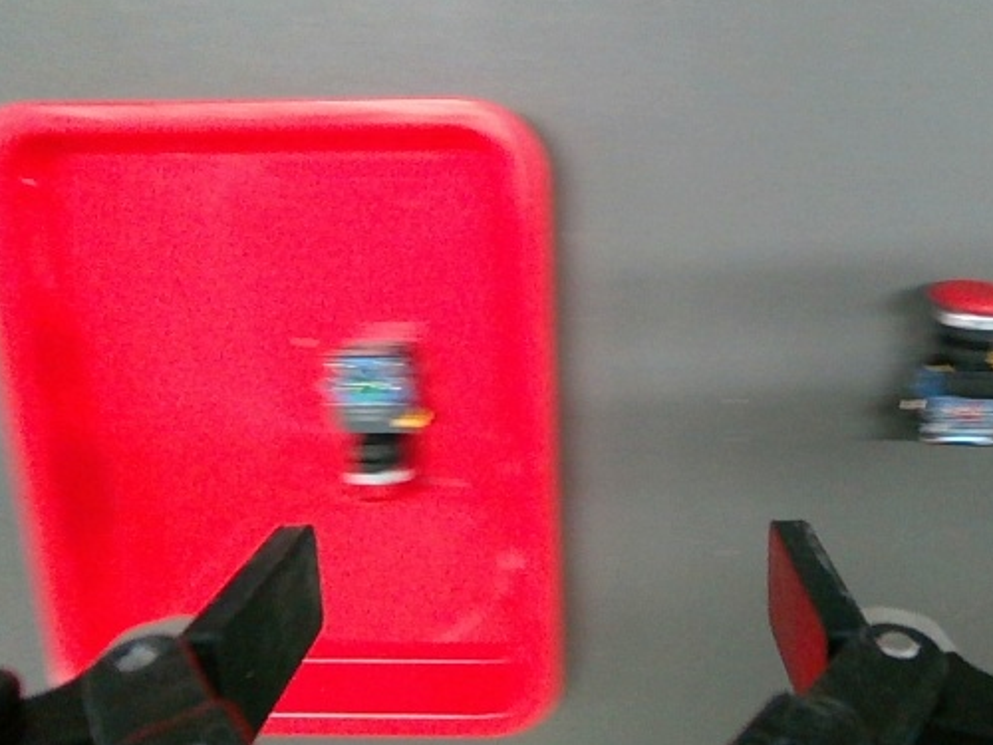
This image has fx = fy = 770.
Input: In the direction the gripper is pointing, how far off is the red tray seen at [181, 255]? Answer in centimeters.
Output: 22.0 centimeters.
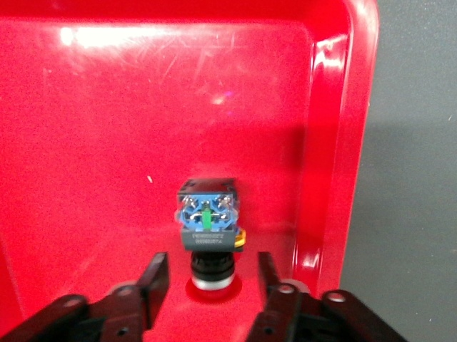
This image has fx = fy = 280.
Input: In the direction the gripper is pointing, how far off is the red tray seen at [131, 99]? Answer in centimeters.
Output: 1.3 centimeters.
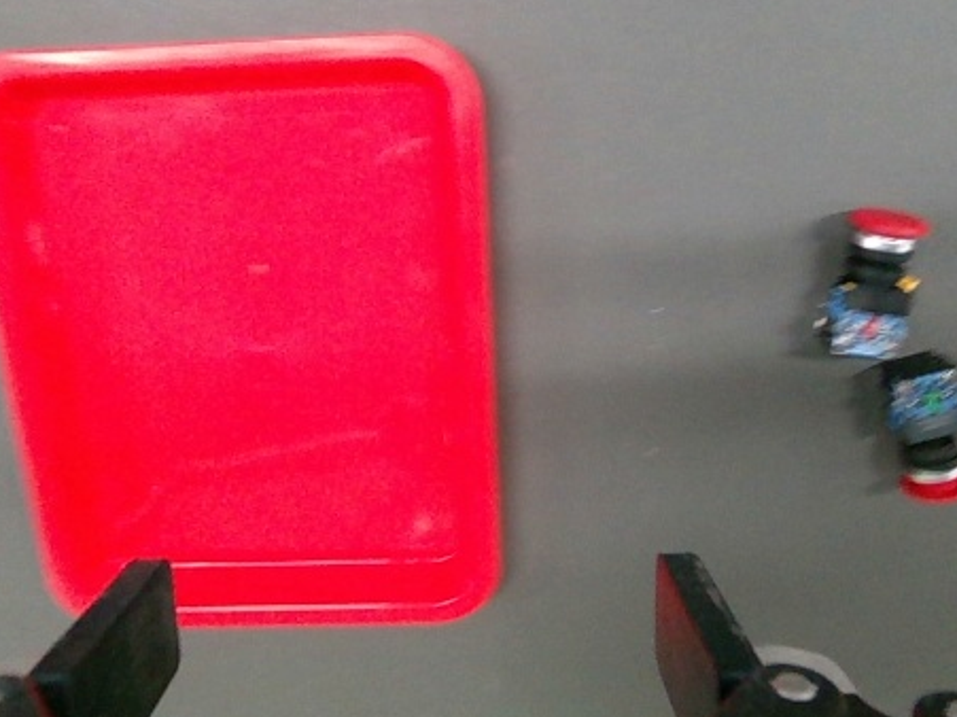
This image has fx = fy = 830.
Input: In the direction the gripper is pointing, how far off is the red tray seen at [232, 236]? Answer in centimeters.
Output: 29.1 centimeters.
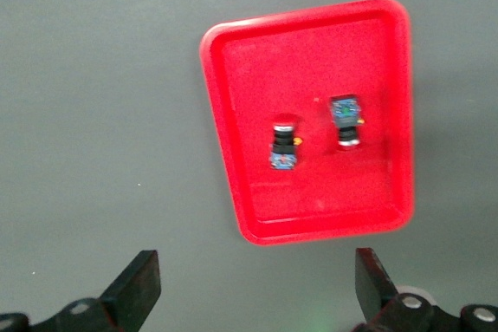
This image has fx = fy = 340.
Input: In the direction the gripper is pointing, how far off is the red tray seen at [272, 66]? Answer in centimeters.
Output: 30.6 centimeters.
